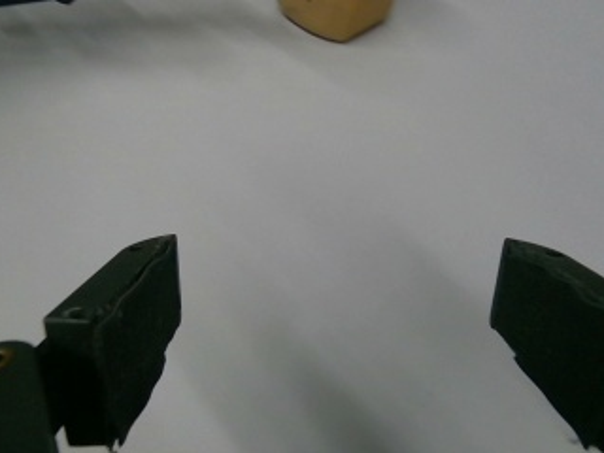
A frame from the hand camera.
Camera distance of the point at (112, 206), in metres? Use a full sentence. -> In camera coordinates, the point at (112, 206) has a depth of 0.205 m.
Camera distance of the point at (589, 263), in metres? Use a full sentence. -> In camera coordinates, the point at (589, 263) has a depth of 0.180 m.
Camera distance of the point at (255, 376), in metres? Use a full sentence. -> In camera coordinates, the point at (255, 376) has a depth of 0.158 m.
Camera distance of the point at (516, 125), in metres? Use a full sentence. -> In camera coordinates, the point at (516, 125) has a depth of 0.229 m.
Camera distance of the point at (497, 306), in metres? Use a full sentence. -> In camera coordinates, the point at (497, 306) has a depth of 0.095 m.
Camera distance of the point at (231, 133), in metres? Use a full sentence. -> In camera coordinates, the point at (231, 133) has a depth of 0.231 m.
